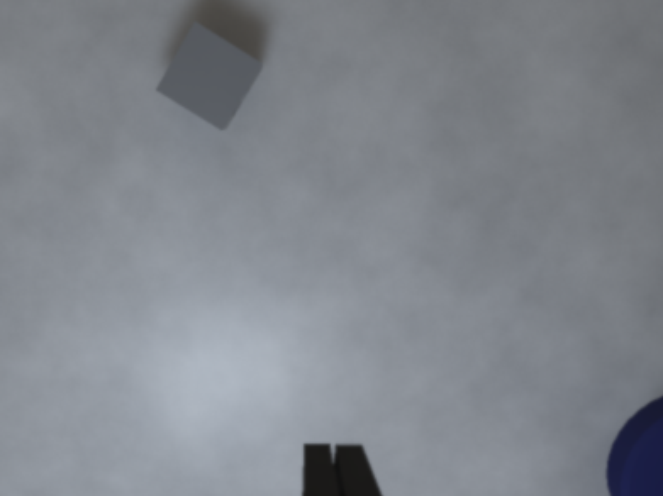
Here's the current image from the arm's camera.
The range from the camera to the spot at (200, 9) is 36.5 centimeters.
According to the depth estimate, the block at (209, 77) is 33.7 centimeters from the camera.
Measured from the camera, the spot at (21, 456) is 39.9 centimeters away.
